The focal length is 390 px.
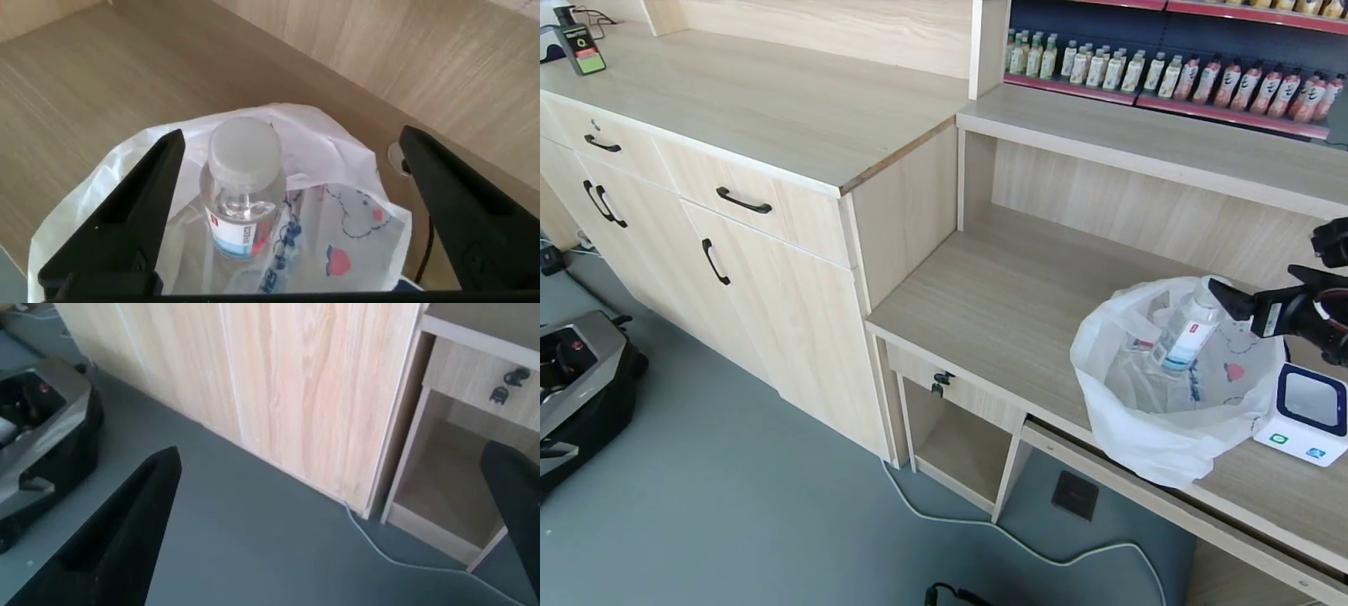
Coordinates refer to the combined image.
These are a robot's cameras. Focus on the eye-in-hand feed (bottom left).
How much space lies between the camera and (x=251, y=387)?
1025 millimetres

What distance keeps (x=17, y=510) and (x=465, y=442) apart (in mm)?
1361

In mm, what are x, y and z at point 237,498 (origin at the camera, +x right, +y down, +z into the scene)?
(-102, 149, 1261)

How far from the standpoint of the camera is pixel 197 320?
3.203 feet

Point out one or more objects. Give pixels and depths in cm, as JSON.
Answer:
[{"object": "open nook", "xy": [469, 478], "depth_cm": 110.6}, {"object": "pale wooden cupboard doors", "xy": [305, 360], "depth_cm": 85.2}, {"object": "grey floor", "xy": [268, 561], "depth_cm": 110.9}]

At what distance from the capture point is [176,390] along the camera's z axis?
126.9 cm

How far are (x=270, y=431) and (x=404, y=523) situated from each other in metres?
0.482

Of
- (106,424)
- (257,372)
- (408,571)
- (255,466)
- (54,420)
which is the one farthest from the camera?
(106,424)

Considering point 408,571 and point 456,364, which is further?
point 408,571

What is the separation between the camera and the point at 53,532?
3.972ft

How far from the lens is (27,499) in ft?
3.732

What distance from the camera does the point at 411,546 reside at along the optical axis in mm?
1117

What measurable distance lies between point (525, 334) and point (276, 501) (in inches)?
32.77

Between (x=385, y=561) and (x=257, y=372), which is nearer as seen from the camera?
(x=257, y=372)

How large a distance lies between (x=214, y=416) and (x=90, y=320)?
52.2cm

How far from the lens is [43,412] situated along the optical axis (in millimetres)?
1370

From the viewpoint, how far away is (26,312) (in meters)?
1.919

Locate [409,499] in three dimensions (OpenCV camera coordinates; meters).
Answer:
(0.400, 0.132, 1.070)
